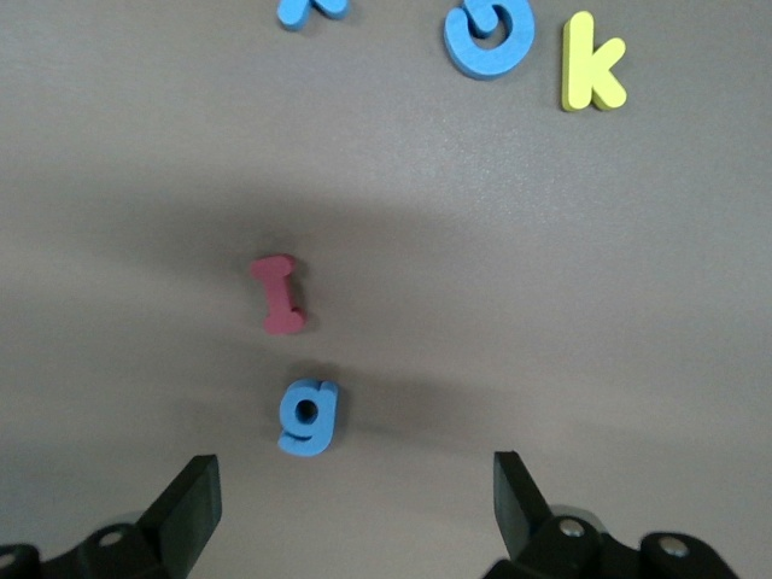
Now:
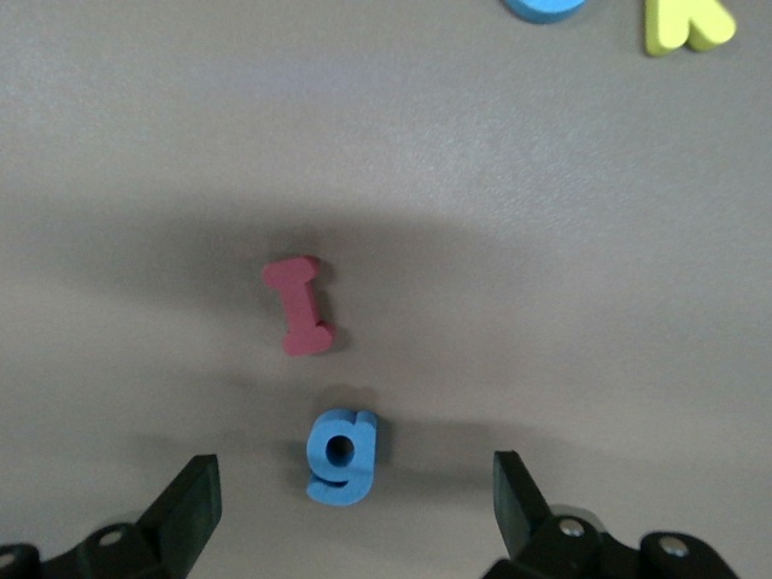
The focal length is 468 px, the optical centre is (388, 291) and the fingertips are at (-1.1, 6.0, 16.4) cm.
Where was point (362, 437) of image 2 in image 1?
[325, 401]
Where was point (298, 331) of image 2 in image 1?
[276, 314]
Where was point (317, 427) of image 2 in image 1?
[289, 393]
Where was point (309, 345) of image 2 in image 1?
[284, 326]
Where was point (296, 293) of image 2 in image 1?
[275, 284]
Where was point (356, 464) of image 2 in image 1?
[319, 423]
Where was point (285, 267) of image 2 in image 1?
[267, 262]
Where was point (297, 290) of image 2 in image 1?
[276, 281]
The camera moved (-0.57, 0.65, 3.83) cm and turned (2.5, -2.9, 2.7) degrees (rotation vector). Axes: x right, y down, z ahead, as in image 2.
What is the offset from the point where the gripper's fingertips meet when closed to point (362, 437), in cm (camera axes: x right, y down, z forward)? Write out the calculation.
Same point in image 1: (325, 401)
Lens distortion: small
Without the rotation = (325, 401) rotated by (-2.5, 2.9, -2.7) degrees = (354, 424)
Disparity in y = 424 − 437 = -13 px
Pixels from centre = 424 − 291 = 133 px
Depth = (focal length × move down − pixels from centre × move ahead) / disparity = (468 × 0.65 − 133 × 3.83) / (-13) = (304.2 − 509.39) / (-13) = -205.19 / (-13) = 15.8 cm
Right of the camera = (x − centre x) × depth / focal length = (362 − 388) × 15.8 / 468 = -0.9 cm
Down from the camera = (y − centre y) × depth / focal length = (437 − 291) × 15.8 / 468 = 4.9 cm
From the fingertips = (right, down, depth) − fingertips = (-0.9, 4.9, 15.8) − (-1.1, 6.0, 16.4) = (0.2, -1.1, -0.6) cm
Would closing now pinch that exact spot? maybe
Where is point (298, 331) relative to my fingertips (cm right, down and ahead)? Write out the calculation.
Same point in image 1: (276, 314)
Lens distortion: small
Without the rotation = (276, 314) rotated by (-2.5, 2.9, -2.7) degrees = (302, 339)
Disparity in y = 339 − 331 = 8 px, too small to triangulate
Depth ≈ 15.3 cm
Right of the camera = (x − centre x) × depth / focal length = (298 − 388) × 15.3 / 468 = -2.9 cm
Down from the camera = (y − centre y) × depth / focal length = (331 − 291) × 15.3 / 468 = 1.3 cm
From the fingertips = (right, down, depth) − fingertips = (-2.9, 1.3, 15.3) − (-1.1, 6.0, 16.4) = (-1.8, -4.7, -1.1) cm
Would closing now pinch that exact spot? no
